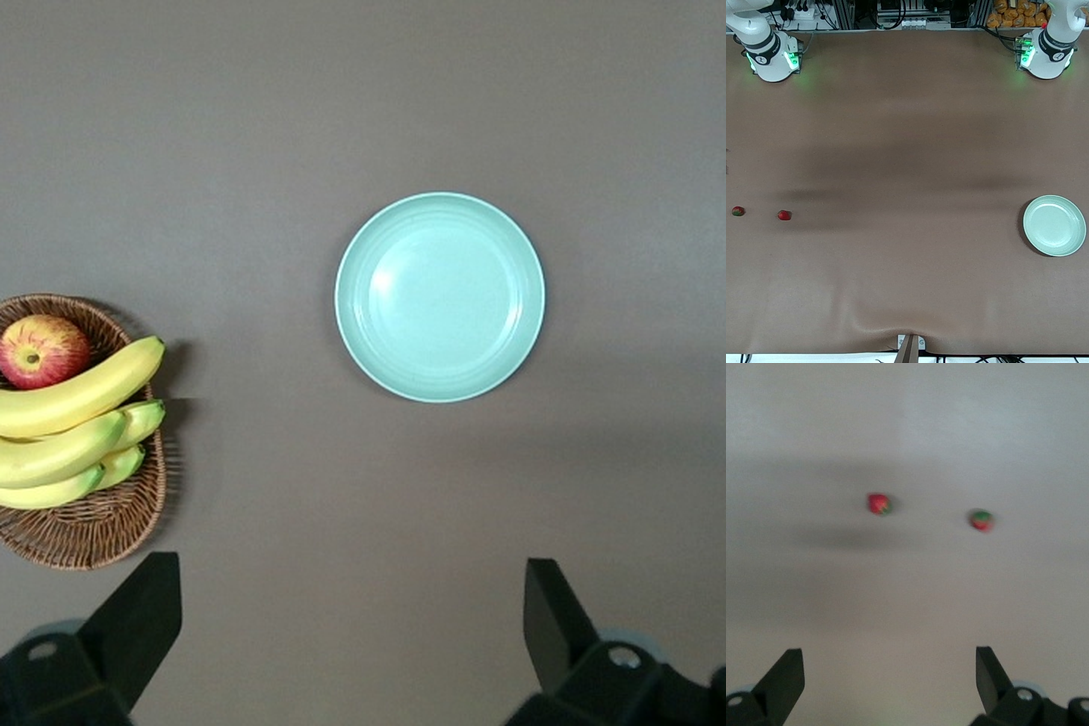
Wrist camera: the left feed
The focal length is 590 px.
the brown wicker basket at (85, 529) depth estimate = 60.8 centimetres
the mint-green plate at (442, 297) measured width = 20.0 centimetres
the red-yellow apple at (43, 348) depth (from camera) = 52.6 centimetres
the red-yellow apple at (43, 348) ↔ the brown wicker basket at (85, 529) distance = 20.4 centimetres
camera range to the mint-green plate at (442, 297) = 57.4 centimetres
